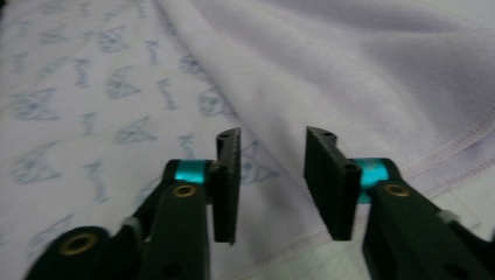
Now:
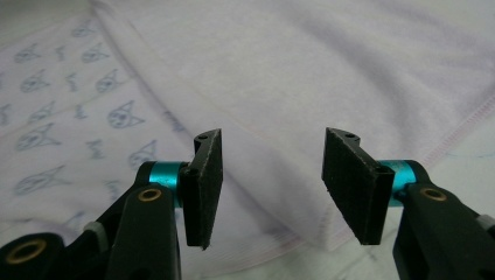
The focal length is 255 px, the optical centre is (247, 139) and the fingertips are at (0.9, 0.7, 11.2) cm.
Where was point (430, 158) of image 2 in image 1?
out of view
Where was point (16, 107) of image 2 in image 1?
[32, 58]
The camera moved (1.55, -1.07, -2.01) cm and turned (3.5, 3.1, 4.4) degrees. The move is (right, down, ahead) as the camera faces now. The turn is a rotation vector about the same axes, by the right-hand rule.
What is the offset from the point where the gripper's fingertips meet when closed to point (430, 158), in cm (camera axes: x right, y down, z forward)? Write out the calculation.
Match in image 1: out of view, so can't triangulate
Depth ≈ 17.1 cm
Right of the camera = (x - centre x) * depth / focal length = (430 - 247) * 17.1 / 255 = 12.3 cm
Down from the camera = (y - centre y) * depth / focal length = (158 - 139) * 17.1 / 255 = 1.3 cm
From the fingertips = (right, down, depth) - fingertips = (12.3, 1.3, 17.1) - (0.9, 0.7, 11.2) = (11.4, 0.6, 5.9) cm
Between the fingers? no
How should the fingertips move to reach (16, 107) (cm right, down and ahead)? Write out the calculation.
Match in image 1: (32, 58)
Lens distortion: small, but the shift is too small to rely on once the turn is undone
Depth ≈ 23.2 cm
Right of the camera ≈ -21.2 cm
Down from the camera ≈ -2.9 cm
From the fingertips = (right, down, depth) - fingertips = (-21.2, -2.9, 23.2) - (0.9, 0.7, 11.2) = (-22.1, -3.6, 12.0) cm
Between the fingers? no
